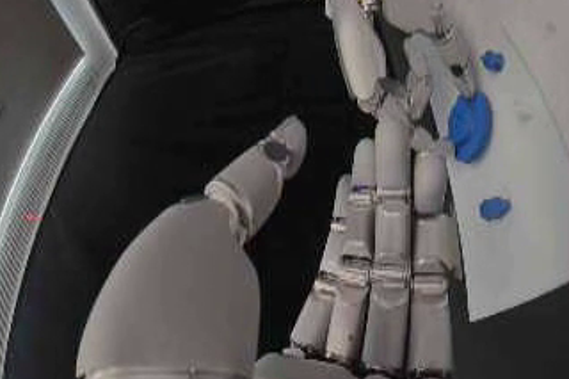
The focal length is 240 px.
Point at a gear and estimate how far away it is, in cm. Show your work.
Pixel: (468, 125)
Edges: (470, 98), (470, 162)
Size in pixels = 162 - 98 = 64 px
Actual size ≈ 5.0 cm
Distance from the camera = focal length * actual size / size in pixels = 240 * 5.0 / 64 = 18.8 cm
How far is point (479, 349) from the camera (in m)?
0.178
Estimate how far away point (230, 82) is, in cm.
102.4
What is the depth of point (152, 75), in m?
1.242
